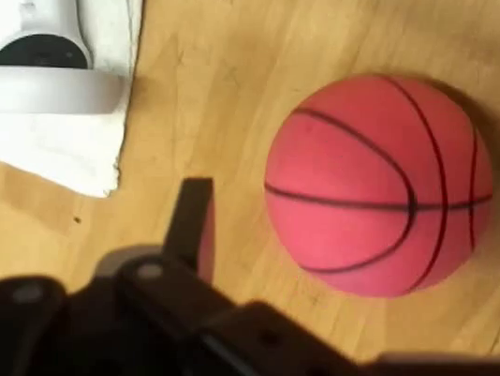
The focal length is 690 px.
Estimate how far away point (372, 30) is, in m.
0.413
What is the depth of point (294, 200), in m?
0.324
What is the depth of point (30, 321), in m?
0.100
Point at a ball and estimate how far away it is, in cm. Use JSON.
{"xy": [379, 185], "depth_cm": 31.4}
